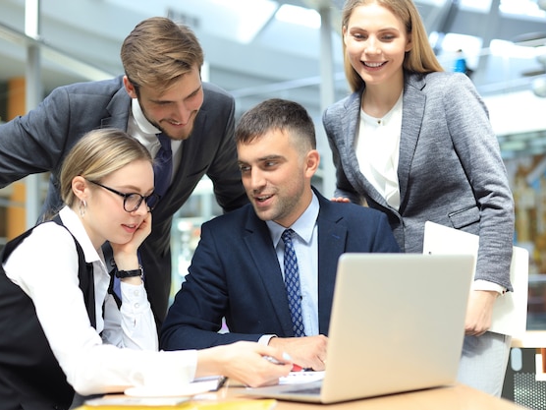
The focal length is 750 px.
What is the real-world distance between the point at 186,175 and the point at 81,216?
2.53ft

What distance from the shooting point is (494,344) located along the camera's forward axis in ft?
6.44

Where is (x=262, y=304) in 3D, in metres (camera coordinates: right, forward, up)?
(-0.03, 2.00, -0.26)

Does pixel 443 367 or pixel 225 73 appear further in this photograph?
pixel 225 73

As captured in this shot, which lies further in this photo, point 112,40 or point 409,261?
point 112,40

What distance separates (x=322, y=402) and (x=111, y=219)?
773 millimetres

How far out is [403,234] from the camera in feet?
7.23

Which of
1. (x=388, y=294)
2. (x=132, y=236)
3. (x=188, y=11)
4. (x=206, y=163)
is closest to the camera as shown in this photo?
(x=388, y=294)

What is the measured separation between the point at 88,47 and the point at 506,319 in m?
9.21

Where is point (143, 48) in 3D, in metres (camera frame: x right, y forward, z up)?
(-0.36, 2.08, 0.43)

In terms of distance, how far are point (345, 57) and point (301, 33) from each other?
11.9 m

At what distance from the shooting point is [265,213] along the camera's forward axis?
6.65 feet

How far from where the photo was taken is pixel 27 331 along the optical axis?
1.60 m

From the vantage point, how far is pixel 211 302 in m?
2.04

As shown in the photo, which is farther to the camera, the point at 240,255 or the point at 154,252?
the point at 154,252

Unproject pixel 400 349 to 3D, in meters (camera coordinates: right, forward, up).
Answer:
(0.22, 1.29, -0.25)

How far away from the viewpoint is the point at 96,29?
10.4 meters

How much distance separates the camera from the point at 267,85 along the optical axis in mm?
13526

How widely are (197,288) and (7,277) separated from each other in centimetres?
56

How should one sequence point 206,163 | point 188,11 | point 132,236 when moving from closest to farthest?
point 132,236 → point 206,163 → point 188,11

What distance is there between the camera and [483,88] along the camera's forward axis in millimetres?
9617

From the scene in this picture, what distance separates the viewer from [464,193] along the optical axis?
6.86 ft

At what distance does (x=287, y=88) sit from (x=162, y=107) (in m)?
6.39
